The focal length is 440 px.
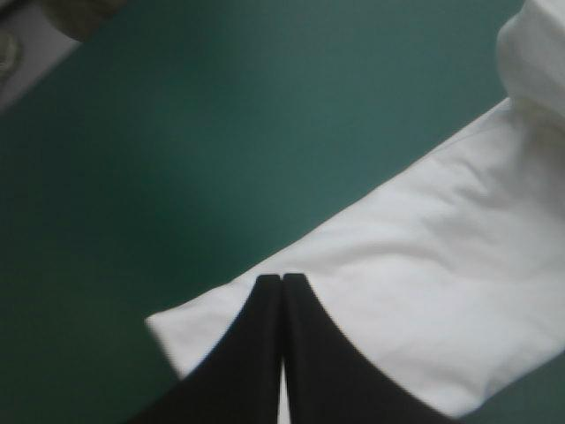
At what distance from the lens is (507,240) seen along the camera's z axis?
294 mm

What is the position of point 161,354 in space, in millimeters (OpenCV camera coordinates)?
(-89, 125, 333)

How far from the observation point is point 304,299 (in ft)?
0.327

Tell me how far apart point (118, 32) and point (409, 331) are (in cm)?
38.1

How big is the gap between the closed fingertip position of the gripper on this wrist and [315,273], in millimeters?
205

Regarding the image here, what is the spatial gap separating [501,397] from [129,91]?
0.384 m

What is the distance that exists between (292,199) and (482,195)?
0.446 ft

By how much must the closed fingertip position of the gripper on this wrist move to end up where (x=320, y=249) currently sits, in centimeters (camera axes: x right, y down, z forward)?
(3.0, 1.3, 20.5)

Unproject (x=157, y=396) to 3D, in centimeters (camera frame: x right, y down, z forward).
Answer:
(-8.9, 15.2, 32.4)

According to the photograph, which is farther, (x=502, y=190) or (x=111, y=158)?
(x=111, y=158)

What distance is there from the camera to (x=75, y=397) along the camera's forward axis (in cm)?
33.9

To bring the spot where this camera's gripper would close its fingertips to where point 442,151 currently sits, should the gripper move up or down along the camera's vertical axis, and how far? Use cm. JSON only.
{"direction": "up", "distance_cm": 6.0}

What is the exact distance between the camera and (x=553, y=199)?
282 mm

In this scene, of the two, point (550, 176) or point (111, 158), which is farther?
point (111, 158)

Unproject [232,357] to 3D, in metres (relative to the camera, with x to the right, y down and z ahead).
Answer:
(-0.008, 0.030, 0.077)

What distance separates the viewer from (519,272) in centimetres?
29.4

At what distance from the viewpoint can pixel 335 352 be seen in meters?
0.079

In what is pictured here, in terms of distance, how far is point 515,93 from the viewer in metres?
0.314

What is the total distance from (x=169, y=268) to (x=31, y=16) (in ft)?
6.128

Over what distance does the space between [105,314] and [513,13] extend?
405 millimetres

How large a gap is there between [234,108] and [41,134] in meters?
0.192

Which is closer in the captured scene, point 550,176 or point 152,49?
point 550,176

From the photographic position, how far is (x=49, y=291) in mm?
369

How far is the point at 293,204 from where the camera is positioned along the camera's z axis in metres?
0.345

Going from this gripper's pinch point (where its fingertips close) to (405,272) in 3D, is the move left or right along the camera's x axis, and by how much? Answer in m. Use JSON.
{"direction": "right", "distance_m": 0.088}
